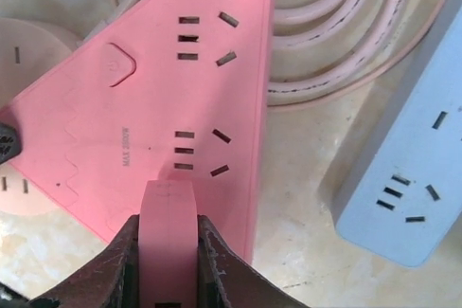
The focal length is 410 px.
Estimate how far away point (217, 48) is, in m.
0.145
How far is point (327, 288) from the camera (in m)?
0.223
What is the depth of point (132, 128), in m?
0.160
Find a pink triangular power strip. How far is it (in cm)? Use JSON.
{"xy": [144, 112], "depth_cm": 15.7}
